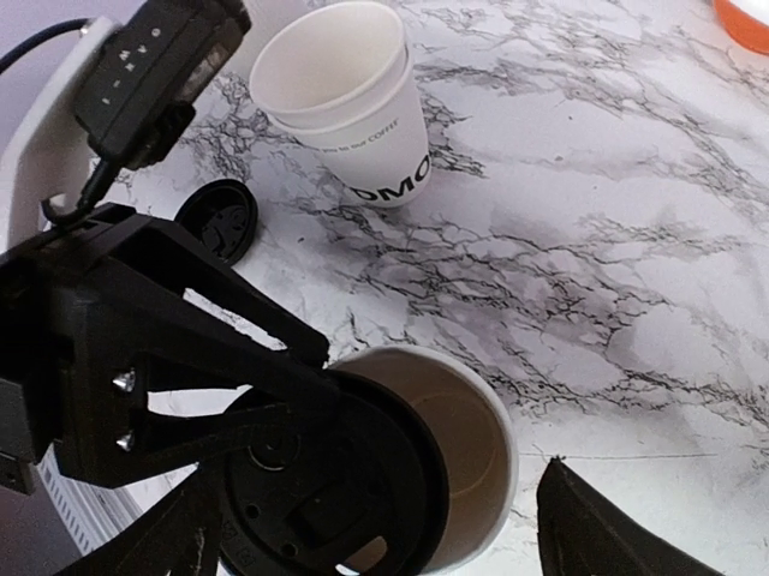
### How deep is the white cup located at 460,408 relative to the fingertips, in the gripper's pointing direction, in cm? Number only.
4.4

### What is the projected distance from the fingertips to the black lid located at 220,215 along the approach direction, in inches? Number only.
10.9

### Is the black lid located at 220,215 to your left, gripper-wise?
Yes

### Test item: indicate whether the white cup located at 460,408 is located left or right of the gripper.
right

